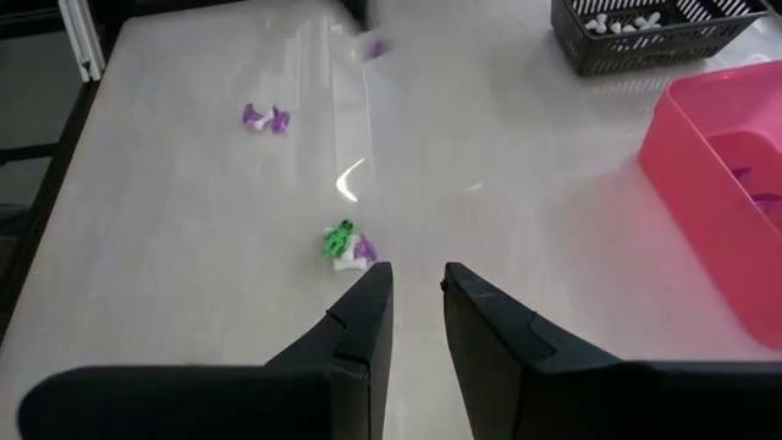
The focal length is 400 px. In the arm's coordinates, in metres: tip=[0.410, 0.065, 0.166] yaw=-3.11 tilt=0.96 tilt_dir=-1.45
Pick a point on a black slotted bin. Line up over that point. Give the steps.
Black slotted bin: at (701, 23)
Going straight down, the gripper lands at: (438, 394)
Offset right in the picture ~ 0.238 m
Offset up in the picture ~ 0.271 m
Picture right, in the arm's axes = (cos(yaw), sin(yaw)) = (cos(-3.11), sin(-3.11)) = (-1.000, -0.032)
Picture up, in the arm's axes = (-sin(yaw), cos(yaw)) = (0.032, -1.000)
Move = offset right * picture right + offset up * picture up = 0.238 * (-1.000, -0.032) + 0.271 * (0.032, -1.000) = (-0.229, -0.279) m
Goal = tip + move = (0.410, 0.065) + (-0.229, -0.279) = (0.181, -0.214) m
Length of the move = sqrt((-0.229)**2 + (-0.279)**2) = 0.361 m
Lined up before the move (within 0.02 m)? 0.361 >= 0.02, so no
